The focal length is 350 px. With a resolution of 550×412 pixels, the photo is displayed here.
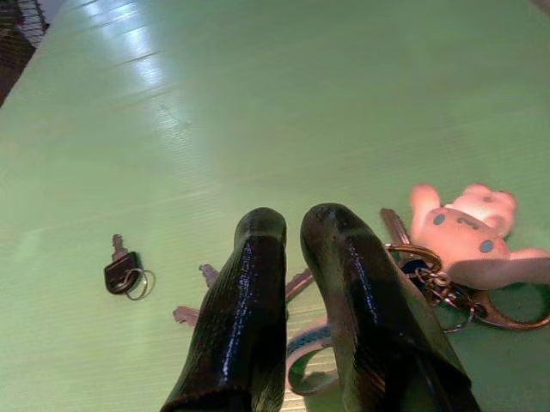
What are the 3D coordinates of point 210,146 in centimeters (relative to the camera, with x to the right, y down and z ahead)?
(-4.0, -3.6, 21.4)

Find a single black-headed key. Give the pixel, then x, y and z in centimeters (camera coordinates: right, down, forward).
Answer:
[123,273], at (-7.7, 3.5, 17.3)

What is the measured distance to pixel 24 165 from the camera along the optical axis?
26.4 centimetres

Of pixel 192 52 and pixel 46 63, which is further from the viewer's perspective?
pixel 46 63

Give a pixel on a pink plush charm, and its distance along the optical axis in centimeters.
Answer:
[473, 236], 12.2 centimeters

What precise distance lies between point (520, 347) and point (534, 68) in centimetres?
14.2

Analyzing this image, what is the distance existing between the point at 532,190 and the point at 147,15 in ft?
1.263

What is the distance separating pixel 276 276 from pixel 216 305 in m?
0.012

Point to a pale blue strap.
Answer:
[305,352]

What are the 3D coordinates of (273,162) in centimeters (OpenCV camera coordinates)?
(-0.1, -2.3, 19.0)

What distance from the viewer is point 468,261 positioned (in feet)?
0.401

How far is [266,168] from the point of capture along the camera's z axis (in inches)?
7.45

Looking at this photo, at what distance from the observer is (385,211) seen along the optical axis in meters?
0.157

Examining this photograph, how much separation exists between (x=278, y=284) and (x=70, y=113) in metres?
0.298

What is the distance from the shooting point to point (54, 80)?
33.8cm

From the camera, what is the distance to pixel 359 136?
7.24 inches

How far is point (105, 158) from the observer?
0.239m

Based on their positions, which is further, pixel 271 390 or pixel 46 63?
pixel 46 63

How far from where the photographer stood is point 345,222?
86mm

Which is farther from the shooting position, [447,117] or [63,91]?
[63,91]
